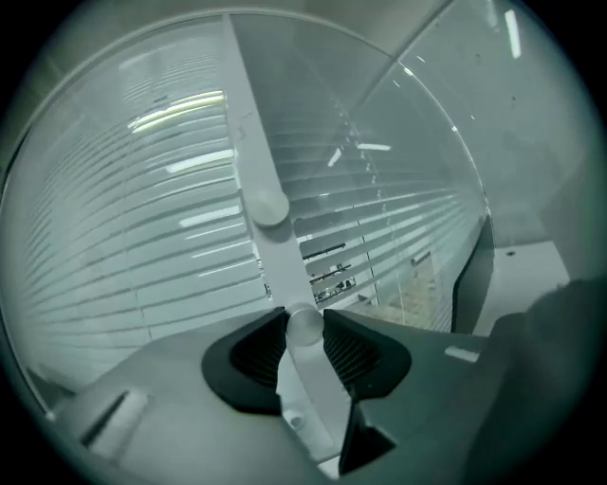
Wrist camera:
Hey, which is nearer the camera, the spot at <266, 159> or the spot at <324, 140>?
spot at <266, 159>

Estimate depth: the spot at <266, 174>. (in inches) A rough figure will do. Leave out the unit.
5

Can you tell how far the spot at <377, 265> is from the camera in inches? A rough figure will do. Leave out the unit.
7

